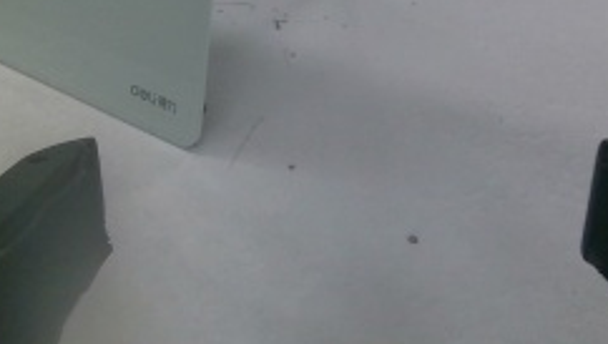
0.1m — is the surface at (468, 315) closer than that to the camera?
no
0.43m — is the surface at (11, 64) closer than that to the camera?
yes
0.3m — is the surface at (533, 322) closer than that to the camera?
yes
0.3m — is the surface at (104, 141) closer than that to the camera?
yes
